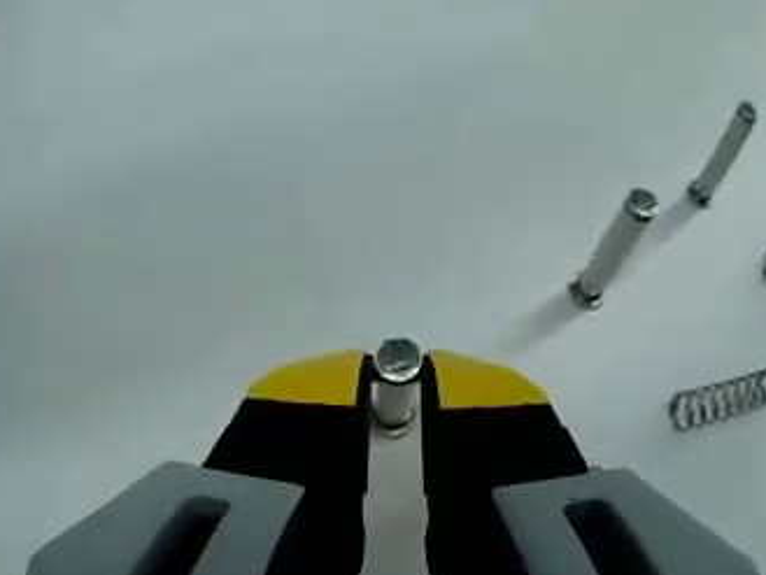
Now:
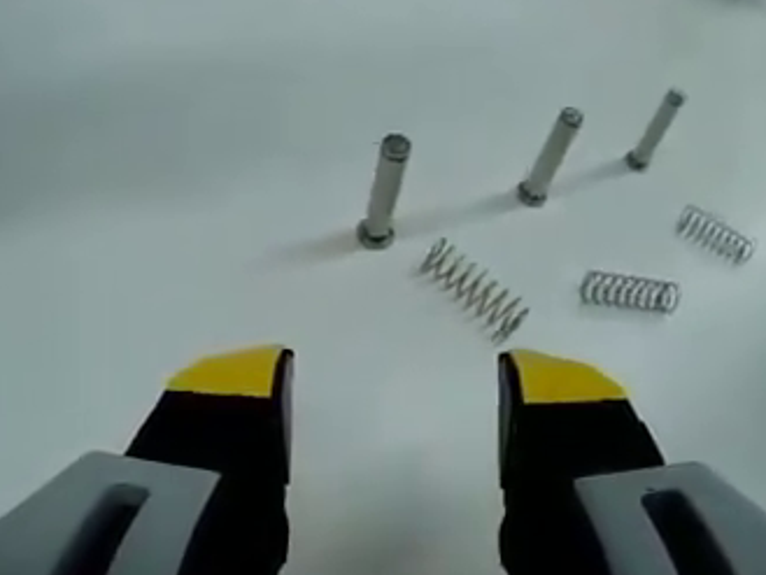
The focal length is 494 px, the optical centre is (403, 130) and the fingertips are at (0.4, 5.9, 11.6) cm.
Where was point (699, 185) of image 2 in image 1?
out of view
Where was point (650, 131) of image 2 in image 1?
[715, 158]
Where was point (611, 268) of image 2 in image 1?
[702, 382]
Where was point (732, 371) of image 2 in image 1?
out of view
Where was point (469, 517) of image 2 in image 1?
out of view
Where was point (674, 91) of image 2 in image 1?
[743, 106]
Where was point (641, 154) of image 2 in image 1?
[706, 186]
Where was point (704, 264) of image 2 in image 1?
out of view
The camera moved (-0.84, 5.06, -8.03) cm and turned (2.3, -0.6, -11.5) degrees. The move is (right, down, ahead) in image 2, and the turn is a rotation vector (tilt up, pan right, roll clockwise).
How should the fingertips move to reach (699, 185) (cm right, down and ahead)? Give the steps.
In image 1: out of view, so can't triangulate
Depth by eye ≈ 29.5 cm
Right of the camera ≈ 20.4 cm
Down from the camera ≈ 3.7 cm
Offset = (right, down, depth) − fingertips = (20.4, 3.7, 29.5) − (0.4, 5.9, 11.6) = (20.0, -2.2, 17.9) cm
Is that point where the fingertips would close? no
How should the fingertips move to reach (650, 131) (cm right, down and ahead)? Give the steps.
In image 1: (715, 158)
Lens distortion: too large to triangulate
Depth by eye ≈ 28.0 cm
Right of the camera ≈ 15.4 cm
Down from the camera ≈ 0.0 cm
Offset = (right, down, depth) − fingertips = (15.4, 0.0, 28.0) − (0.4, 5.9, 11.6) = (15.0, -5.9, 16.4) cm
Is that point where the fingertips would close? no
